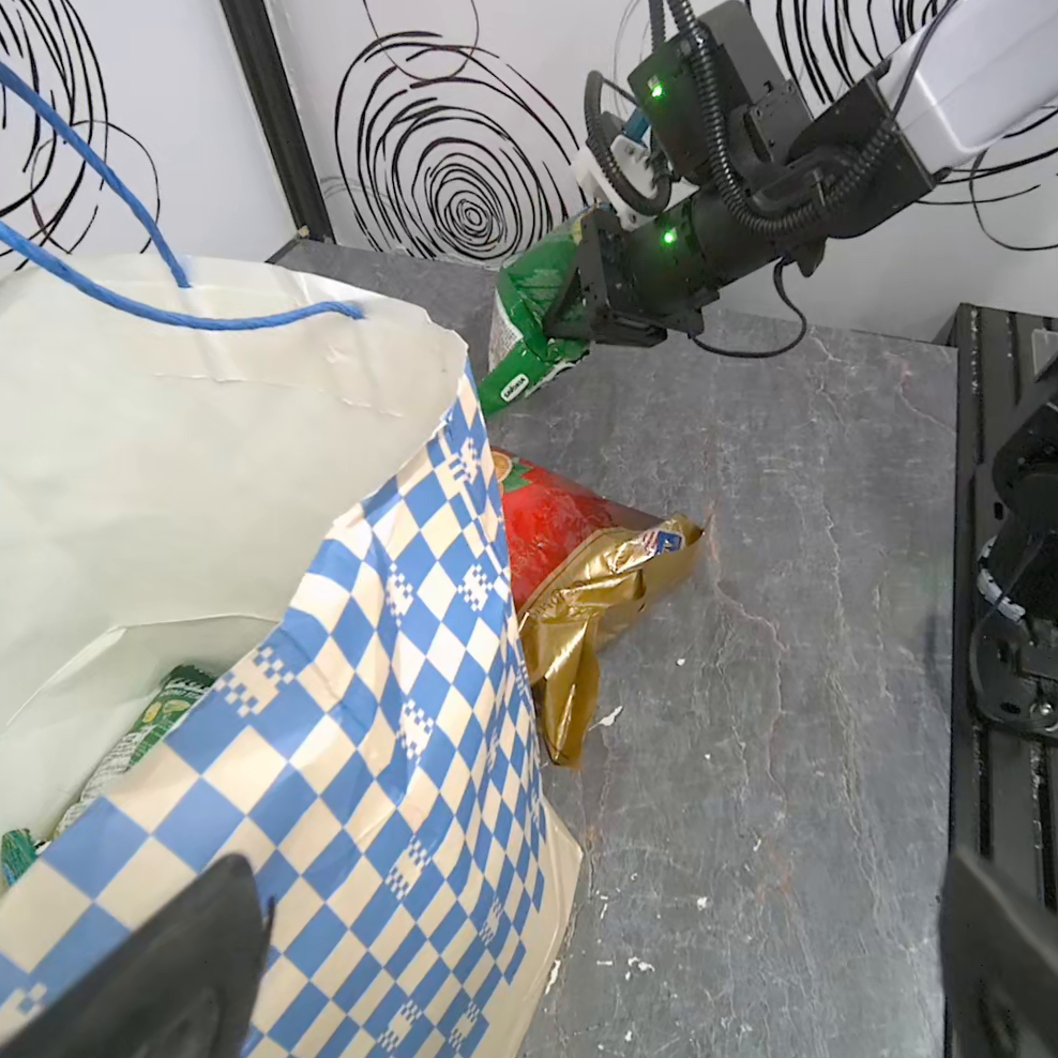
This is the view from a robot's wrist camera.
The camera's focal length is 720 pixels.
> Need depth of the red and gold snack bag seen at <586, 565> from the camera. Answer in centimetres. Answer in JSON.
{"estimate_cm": 43.0}
